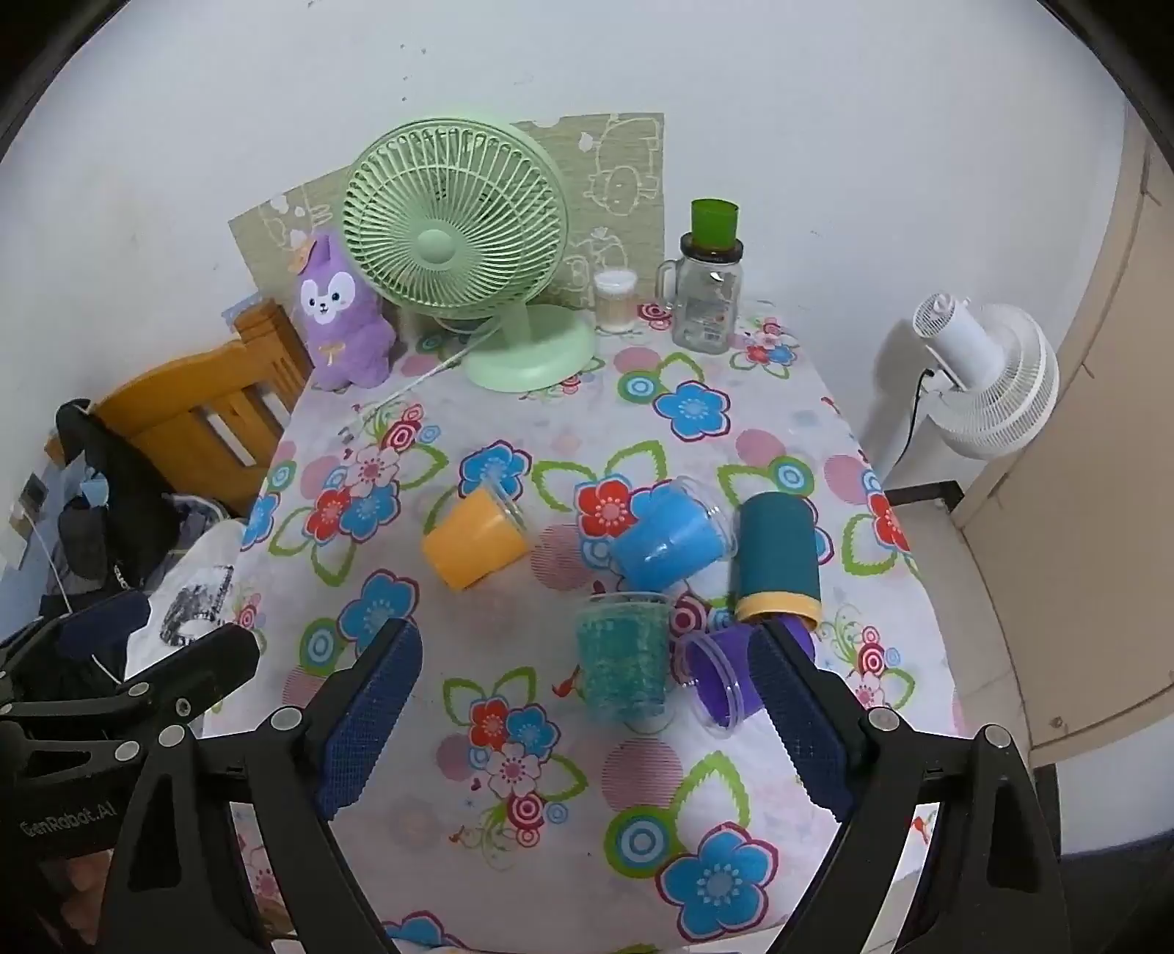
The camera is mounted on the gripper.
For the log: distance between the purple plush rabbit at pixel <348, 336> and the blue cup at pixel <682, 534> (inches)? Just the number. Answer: 19
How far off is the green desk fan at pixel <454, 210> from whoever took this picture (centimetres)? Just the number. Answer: 30
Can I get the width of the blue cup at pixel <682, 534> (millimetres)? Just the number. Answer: 87
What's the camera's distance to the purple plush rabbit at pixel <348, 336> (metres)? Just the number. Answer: 0.50
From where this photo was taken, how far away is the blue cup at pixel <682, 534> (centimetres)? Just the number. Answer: 32
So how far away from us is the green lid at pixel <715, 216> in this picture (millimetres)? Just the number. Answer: 392
